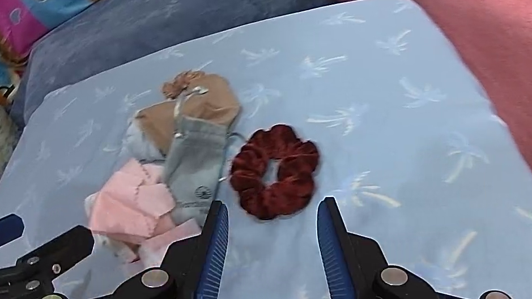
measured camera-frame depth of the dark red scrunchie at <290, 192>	27 cm.
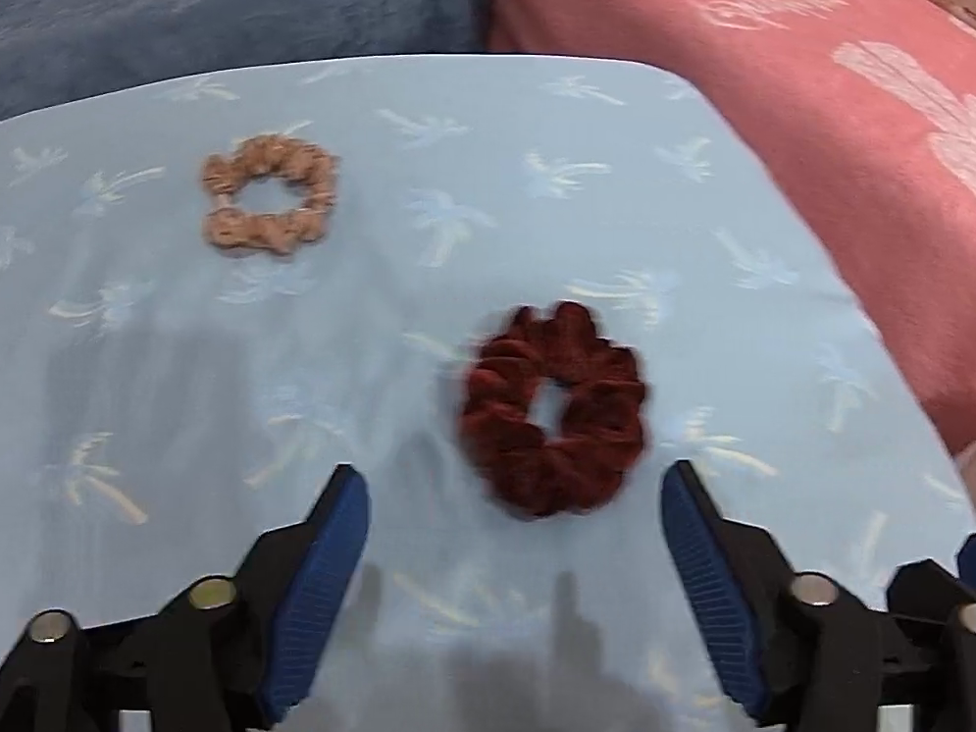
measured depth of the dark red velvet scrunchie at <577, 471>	21 cm.
